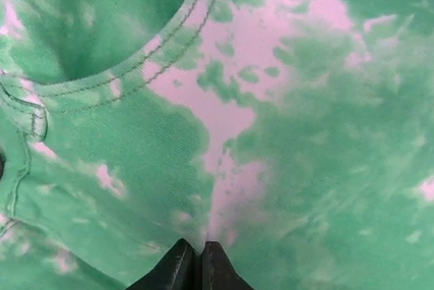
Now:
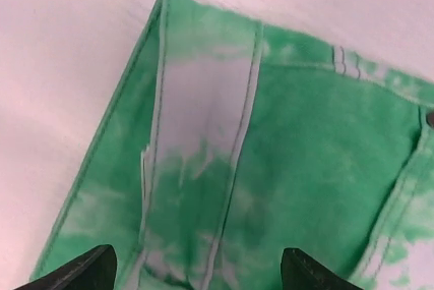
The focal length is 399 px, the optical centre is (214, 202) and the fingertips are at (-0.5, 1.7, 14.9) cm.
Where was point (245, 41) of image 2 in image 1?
out of view
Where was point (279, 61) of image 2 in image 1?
out of view
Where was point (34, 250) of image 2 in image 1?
out of view
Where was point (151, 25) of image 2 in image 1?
out of view
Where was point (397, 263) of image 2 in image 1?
[223, 24]
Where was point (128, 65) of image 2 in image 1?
out of view
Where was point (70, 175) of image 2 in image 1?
out of view
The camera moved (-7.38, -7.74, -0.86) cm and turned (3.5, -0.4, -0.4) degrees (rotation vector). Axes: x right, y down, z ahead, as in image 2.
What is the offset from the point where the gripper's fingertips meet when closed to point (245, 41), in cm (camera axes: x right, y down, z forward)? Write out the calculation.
In image 1: out of view, so can't triangulate
Depth ≈ 15.9 cm
Right of the camera = (x − centre x) × depth / focal length = (245 − 214) × 15.9 / 399 = 1.2 cm
Down from the camera = (y − centre y) × depth / focal length = (41 − 202) × 15.9 / 399 = -6.4 cm
Offset = (right, down, depth) − fingertips = (1.2, -6.4, 15.9) − (-0.5, 1.7, 14.9) = (1.7, -8.1, 1.0) cm
Between the fingers? no
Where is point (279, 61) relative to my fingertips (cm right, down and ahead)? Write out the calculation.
In image 1: out of view, so can't triangulate
Depth ≈ 16.0 cm
Right of the camera = (x − centre x) × depth / focal length = (279 − 214) × 16.0 / 399 = 2.6 cm
Down from the camera = (y − centre y) × depth / focal length = (61 − 202) × 16.0 / 399 = -5.7 cm
Offset = (right, down, depth) − fingertips = (2.6, -5.7, 16.0) − (-0.5, 1.7, 14.9) = (3.1, -7.4, 1.1) cm
Between the fingers? no
